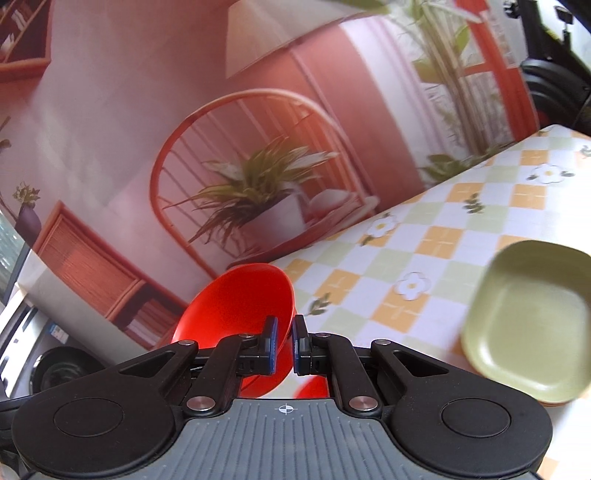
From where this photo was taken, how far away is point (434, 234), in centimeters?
It's roughly 34.4 centimeters from the lens.
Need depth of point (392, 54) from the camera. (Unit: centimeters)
38.2 centimeters, roughly.
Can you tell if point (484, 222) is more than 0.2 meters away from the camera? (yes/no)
Yes
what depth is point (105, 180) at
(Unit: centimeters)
46.0 centimeters or so.
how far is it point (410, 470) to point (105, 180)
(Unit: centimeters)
Best guess: 60.2 centimeters.
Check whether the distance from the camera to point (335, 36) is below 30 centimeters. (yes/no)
No
